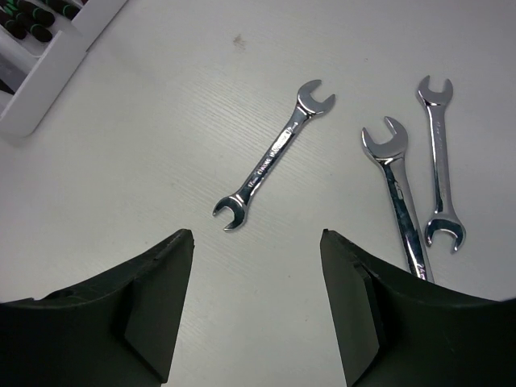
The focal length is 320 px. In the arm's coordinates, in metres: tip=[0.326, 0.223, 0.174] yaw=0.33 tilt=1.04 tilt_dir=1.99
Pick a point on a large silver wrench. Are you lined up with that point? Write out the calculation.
Large silver wrench: pixel (388, 155)
Going straight down, the gripper lands at: (283, 243)
Error right in the image ≈ 0.103 m
Error up in the image ≈ 0.084 m
Image right, in the arm's axes = (cos(yaw), sin(yaw)) = (cos(0.33), sin(0.33)) = (0.946, 0.324)
Image up, in the arm's axes = (-sin(yaw), cos(yaw)) = (-0.324, 0.946)
Move = error right * image right + error up * image up = 0.103 * (0.946, 0.324) + 0.084 * (-0.324, 0.946) = (0.070, 0.113) m
Goal = tip + move = (0.326, 0.223) + (0.070, 0.113) = (0.396, 0.336) m
Length of the move = sqrt(0.070^2 + 0.113^2) = 0.133 m
Lined up (within 0.02 m)? 0.133 >= 0.02, so no
